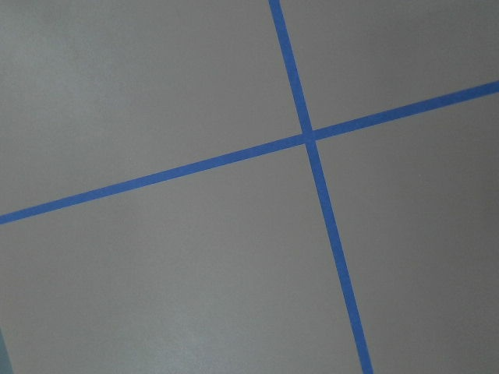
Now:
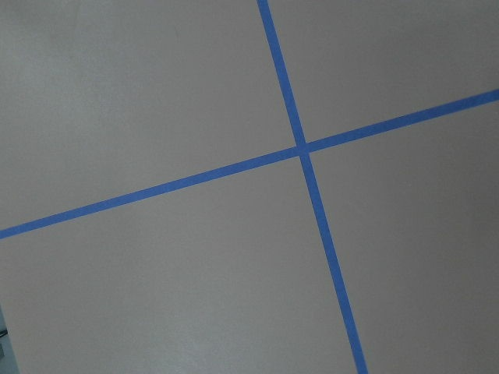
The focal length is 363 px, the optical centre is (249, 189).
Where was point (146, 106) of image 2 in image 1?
[145, 90]
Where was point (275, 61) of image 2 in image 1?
[281, 44]
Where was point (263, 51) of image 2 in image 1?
[269, 33]
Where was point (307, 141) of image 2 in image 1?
[313, 128]
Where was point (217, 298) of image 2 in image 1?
[217, 290]
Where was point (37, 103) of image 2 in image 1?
[30, 85]
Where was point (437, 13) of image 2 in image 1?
out of view
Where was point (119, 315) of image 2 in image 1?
[115, 307]
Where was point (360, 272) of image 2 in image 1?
[366, 265]
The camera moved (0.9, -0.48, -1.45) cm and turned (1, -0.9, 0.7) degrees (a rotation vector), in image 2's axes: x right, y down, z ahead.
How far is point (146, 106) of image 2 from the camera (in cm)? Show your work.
Same point in image 1: (145, 90)
Lens distortion: small
Without the rotation = (145, 90) rotated by (-1, 0.9, -0.7) degrees = (150, 98)
Parallax in y = 98 − 106 = -8 px, too small to triangulate
Estimated depth ≈ 39.4 cm
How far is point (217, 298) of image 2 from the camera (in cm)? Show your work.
Same point in image 1: (217, 290)
Lens distortion: small
Without the rotation = (217, 290) rotated by (-1, 0.9, -0.7) degrees = (224, 297)
Parallax in x = 224 − 217 = 7 px, too small to triangulate
Estimated depth ≈ 39.2 cm
